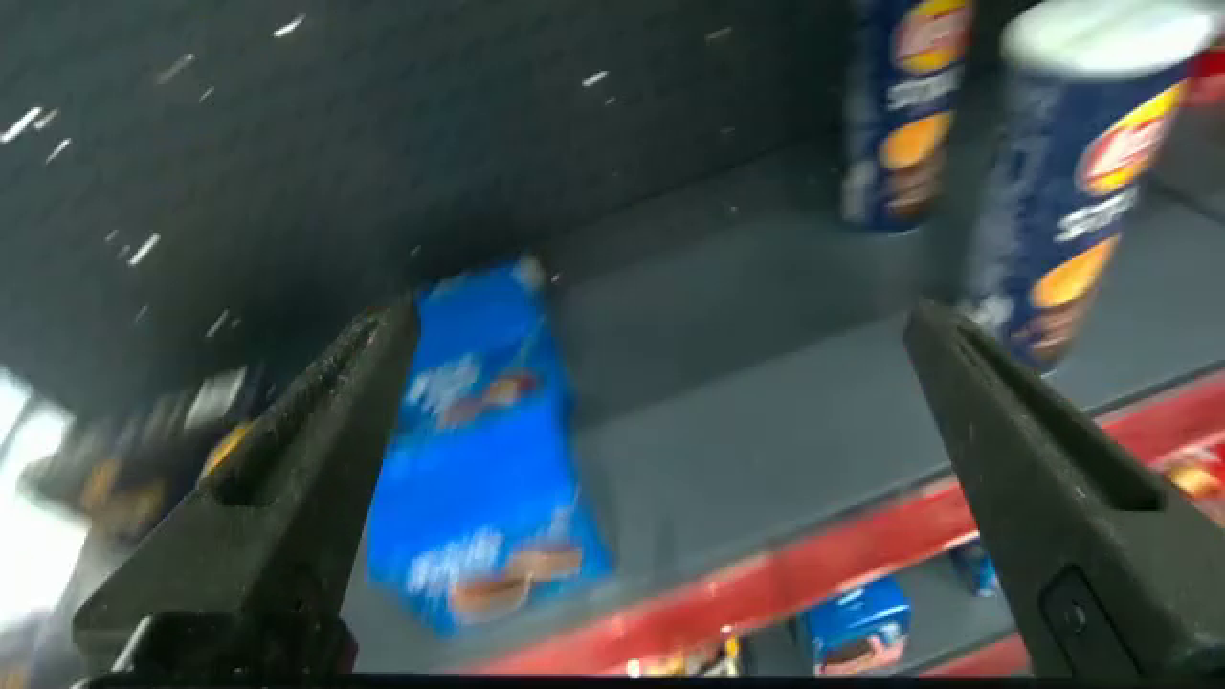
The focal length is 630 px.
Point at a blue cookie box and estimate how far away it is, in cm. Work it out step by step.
Pixel: (869, 611)
Edge pixels: (806, 641), (907, 605)
Size in pixels = sqrt((907 - 806)^2 + (641 - 605)^2) = 107 px
True size ≈ 9.8 cm
Distance = focal length * true size / size in pixels = 630 * 9.8 / 107 = 57.7 cm
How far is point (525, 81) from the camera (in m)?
0.42
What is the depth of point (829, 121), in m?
0.52
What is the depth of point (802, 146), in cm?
52.7
